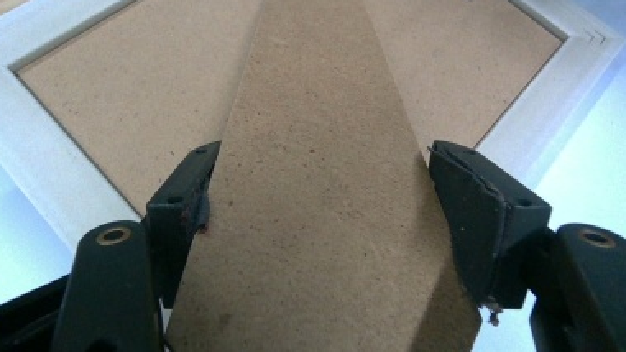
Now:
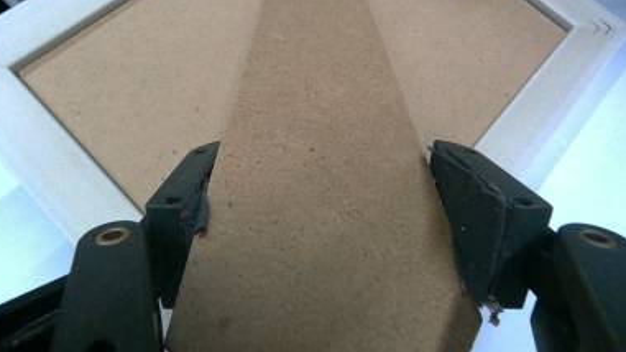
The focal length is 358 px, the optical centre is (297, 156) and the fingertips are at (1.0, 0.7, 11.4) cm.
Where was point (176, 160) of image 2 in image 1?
[175, 160]
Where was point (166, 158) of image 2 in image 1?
[163, 159]
